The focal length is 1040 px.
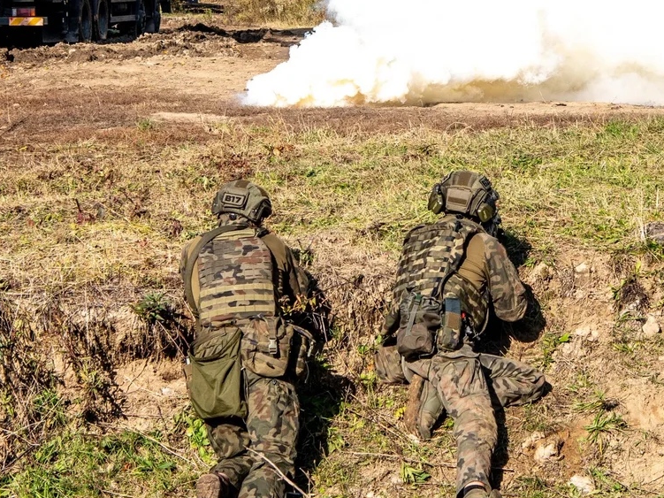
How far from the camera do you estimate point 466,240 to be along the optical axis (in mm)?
5803

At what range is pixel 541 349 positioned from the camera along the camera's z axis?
6549 millimetres

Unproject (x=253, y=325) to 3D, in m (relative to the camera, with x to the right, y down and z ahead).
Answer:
(-0.40, 0.39, 5.27)

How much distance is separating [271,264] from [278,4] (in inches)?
932

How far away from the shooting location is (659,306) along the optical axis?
667 cm

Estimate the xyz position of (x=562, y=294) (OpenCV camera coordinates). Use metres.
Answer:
(1.49, 0.30, 6.75)

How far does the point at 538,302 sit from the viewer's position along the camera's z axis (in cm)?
675

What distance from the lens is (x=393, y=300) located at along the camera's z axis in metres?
5.87

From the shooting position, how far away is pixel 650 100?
1349 centimetres

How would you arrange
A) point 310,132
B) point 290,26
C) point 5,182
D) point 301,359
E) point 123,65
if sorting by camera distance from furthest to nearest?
point 290,26
point 123,65
point 310,132
point 5,182
point 301,359

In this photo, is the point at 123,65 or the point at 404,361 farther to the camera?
the point at 123,65

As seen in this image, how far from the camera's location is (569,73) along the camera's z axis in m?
14.0

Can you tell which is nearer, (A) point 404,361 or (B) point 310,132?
(A) point 404,361

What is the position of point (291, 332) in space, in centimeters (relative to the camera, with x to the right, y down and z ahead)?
(-21, 42, 528)

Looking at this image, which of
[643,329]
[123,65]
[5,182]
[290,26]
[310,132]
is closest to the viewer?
[643,329]

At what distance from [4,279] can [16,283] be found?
4.2 inches

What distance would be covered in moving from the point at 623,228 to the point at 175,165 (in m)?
3.79

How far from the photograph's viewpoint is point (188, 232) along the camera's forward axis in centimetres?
717

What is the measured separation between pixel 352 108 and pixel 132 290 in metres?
6.89

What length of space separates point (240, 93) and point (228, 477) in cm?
952

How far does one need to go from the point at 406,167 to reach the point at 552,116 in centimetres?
334

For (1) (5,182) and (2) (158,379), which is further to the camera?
(1) (5,182)

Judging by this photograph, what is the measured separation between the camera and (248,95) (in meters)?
13.1
